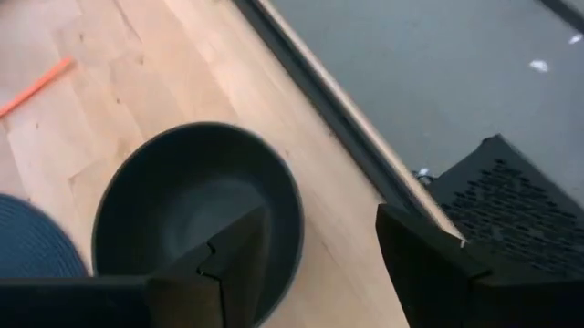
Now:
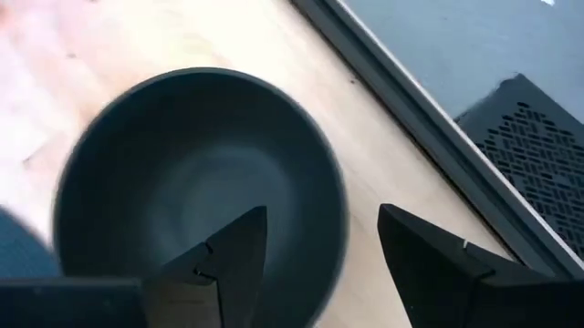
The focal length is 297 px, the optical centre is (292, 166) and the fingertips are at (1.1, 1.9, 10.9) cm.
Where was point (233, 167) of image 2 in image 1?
[230, 196]
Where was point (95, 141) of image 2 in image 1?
[127, 172]
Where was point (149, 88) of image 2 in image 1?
[168, 136]
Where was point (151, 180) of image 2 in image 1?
[167, 203]
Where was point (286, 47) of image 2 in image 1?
[281, 106]
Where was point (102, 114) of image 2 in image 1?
[134, 153]
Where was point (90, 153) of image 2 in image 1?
[124, 181]
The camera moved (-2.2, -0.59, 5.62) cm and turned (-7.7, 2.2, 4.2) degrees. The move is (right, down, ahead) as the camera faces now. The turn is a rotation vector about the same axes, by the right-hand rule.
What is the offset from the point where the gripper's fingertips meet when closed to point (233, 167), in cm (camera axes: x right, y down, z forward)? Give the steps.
Match in image 1: (230, 196)
Lens distortion: small, but the point shifts too little to triangulate reliably
Depth by eye ≈ 19.0 cm
Right of the camera = (x − centre x) × depth / focal length = (233 − 292) × 19.0 / 297 = -3.8 cm
Down from the camera = (y − centre y) × depth / focal length = (167 − 166) × 19.0 / 297 = 0.1 cm
Offset = (right, down, depth) − fingertips = (-3.8, 0.1, 19.0) − (1.1, 1.9, 10.9) = (-4.9, -1.8, 8.1) cm
Is that point where the fingertips would close? no
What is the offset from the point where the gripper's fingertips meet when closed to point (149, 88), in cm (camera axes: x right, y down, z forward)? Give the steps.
Match in image 1: (168, 136)
Lens distortion: small, but the point shifts too little to triangulate reliably
Depth by eye ≈ 15.1 cm
Right of the camera = (x − centre x) × depth / focal length = (149 − 292) × 15.1 / 297 = -7.3 cm
Down from the camera = (y − centre y) × depth / focal length = (88 − 166) × 15.1 / 297 = -4.0 cm
Offset = (right, down, depth) − fingertips = (-7.3, -4.0, 15.1) − (1.1, 1.9, 10.9) = (-8.4, -5.9, 4.2) cm
Is that point where the fingertips would close? no
